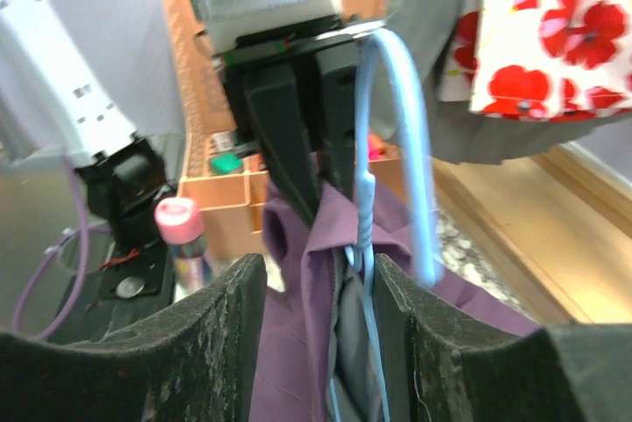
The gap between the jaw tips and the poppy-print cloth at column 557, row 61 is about 26.6 cm.
